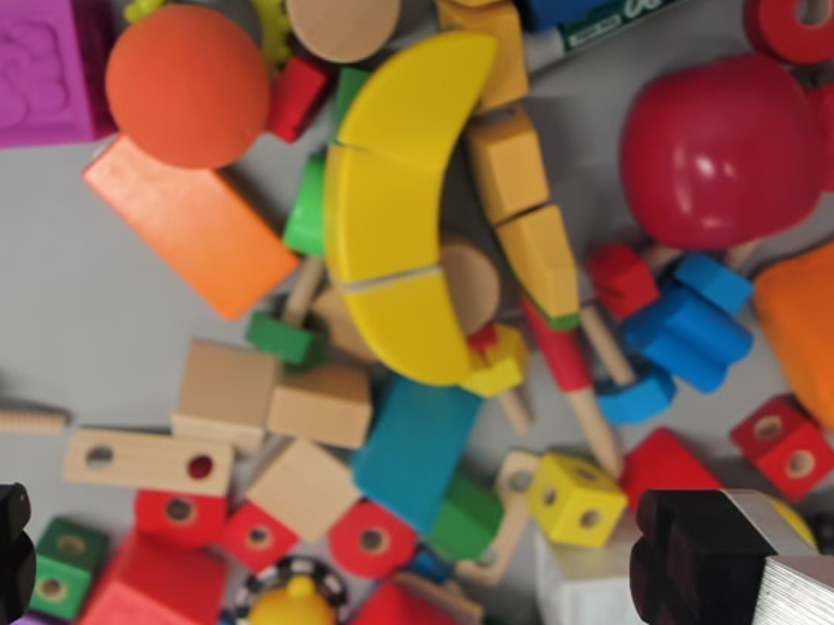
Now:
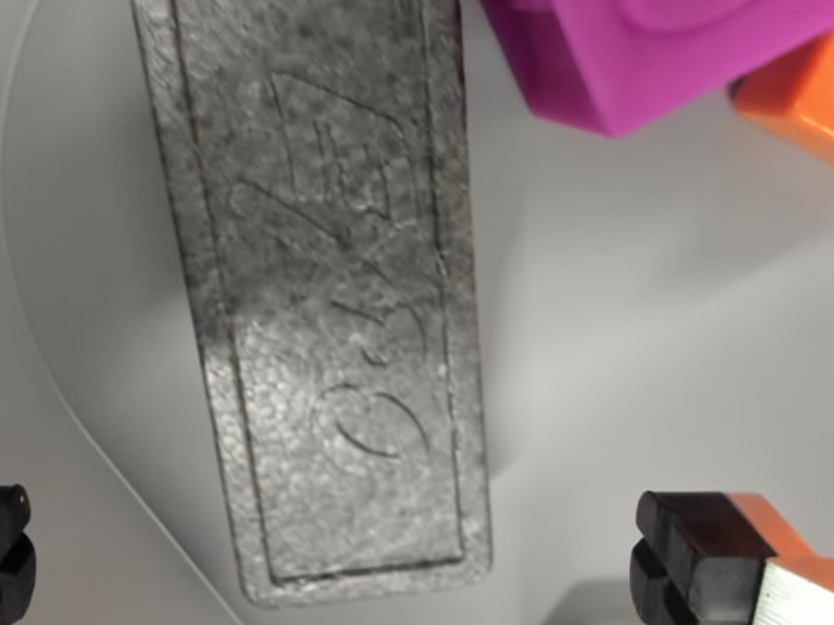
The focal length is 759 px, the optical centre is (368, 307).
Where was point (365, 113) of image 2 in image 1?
out of view
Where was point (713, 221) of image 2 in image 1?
[75, 213]
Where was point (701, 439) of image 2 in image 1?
[51, 310]
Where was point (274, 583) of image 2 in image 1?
out of view
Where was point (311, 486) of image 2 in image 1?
out of view
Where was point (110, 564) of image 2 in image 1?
out of view
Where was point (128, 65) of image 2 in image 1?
out of view
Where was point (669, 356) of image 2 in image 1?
[44, 266]
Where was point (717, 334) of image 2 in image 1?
[68, 264]
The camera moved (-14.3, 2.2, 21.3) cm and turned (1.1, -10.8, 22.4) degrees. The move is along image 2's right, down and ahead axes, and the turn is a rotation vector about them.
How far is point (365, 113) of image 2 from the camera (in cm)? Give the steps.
Match in image 1: out of view, so can't triangulate
Depth by eye ≈ 12.6 cm
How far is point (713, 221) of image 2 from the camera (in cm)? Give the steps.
Match in image 1: (75, 213)
Lens distortion: small
Corrected for the turn = (75, 213) rotated by (-1.1, 10.8, -22.4) degrees = (217, 318)
Disparity in x = 217 - 713 = -496 px
Pixels from centre = 217 - 368 = -151 px
Depth = (focal length * move right - pixels from centre * move ahead) / disparity = (759 * (-14.3) - (-151) * 21.3) / (-496) = (-10853.7 - (-3216.3)) / (-496) = -7637.4 / (-496) = 15.4 cm
